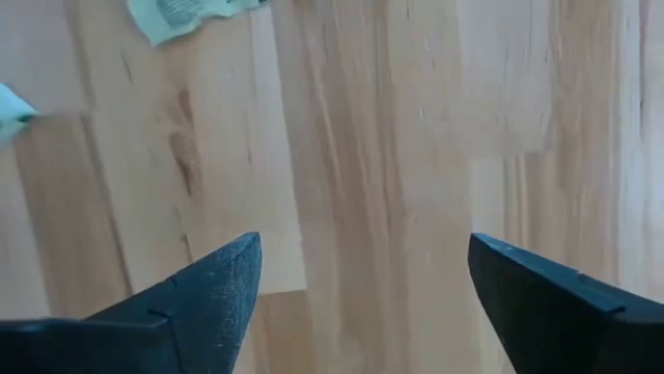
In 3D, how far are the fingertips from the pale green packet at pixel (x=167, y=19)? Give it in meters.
0.137

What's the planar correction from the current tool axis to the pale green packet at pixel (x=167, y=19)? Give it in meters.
0.088 to the left, 0.075 up

